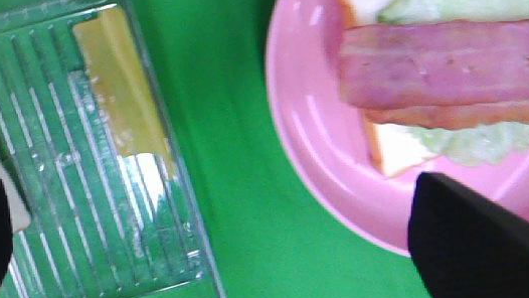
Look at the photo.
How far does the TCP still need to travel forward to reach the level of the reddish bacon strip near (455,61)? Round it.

15 cm

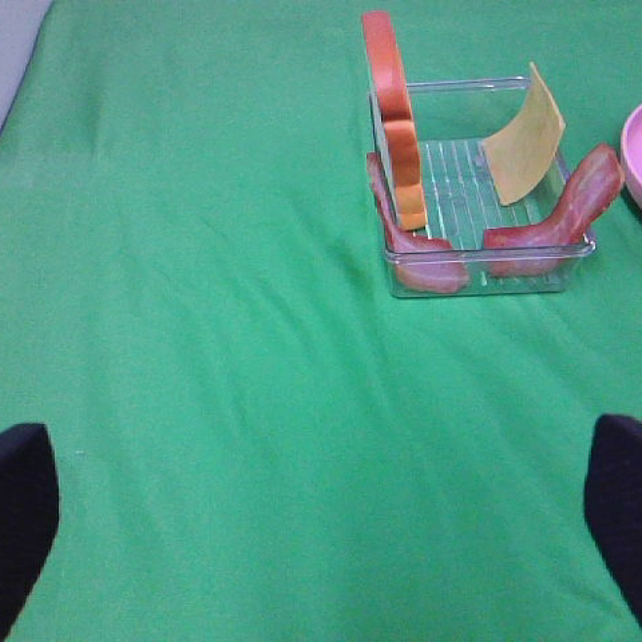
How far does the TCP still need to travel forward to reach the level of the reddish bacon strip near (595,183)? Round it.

31 cm

